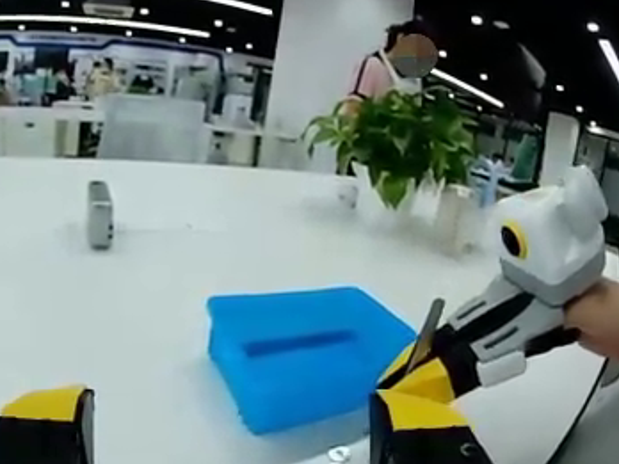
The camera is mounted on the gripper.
point <276, 123> or point <241, 52> nearer to camera Point <276, 123>.
the depth at point <212, 2>? 4.29 meters.
6 meters — is point <481, 20> closer than that to the camera? Return a boolean. True
How far is point <241, 52> located from point <481, 20>? 3.16 meters.
Would you say point <491, 18> or point <361, 192> is farther from the camera? Point <491, 18>.
